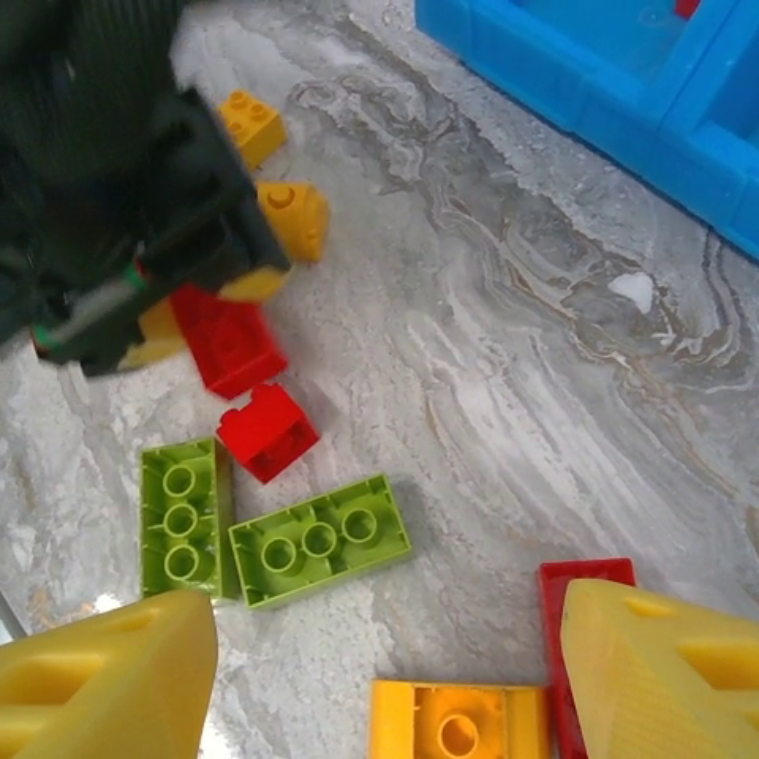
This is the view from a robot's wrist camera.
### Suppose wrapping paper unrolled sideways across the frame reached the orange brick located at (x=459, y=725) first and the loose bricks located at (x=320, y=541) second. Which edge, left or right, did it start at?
right

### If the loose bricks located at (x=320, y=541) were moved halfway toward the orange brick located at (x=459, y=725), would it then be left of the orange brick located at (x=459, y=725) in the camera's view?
yes

